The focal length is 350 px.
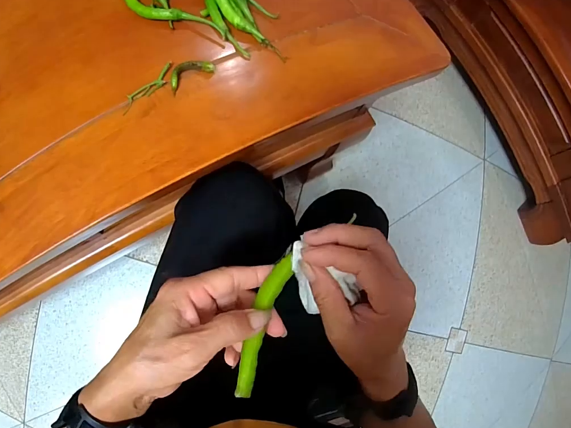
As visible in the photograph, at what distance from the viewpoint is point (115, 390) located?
183 millimetres

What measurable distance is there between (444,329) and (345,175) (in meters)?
0.525

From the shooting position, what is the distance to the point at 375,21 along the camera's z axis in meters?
0.330

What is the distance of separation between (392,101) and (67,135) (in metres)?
0.917

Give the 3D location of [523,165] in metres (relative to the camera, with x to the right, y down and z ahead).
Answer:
(0.791, -0.171, 0.941)

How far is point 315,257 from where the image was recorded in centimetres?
22.2

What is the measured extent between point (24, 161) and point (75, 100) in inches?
2.90

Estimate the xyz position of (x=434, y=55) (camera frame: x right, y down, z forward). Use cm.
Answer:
(17.2, -17.7, 33.6)

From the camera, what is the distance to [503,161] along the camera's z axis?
41.52 inches

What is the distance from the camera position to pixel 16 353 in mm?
655

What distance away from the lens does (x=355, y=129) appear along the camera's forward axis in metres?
0.548

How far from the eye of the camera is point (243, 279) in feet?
0.777

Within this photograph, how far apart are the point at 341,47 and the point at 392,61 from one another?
5.6 centimetres

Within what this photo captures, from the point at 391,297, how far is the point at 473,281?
0.910 m

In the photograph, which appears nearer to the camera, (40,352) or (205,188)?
(205,188)

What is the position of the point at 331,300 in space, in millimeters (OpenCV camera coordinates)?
(32, 57, 226)

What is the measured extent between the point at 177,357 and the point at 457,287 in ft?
3.117

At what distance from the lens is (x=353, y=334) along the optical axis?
222 mm

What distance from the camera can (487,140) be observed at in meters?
1.039
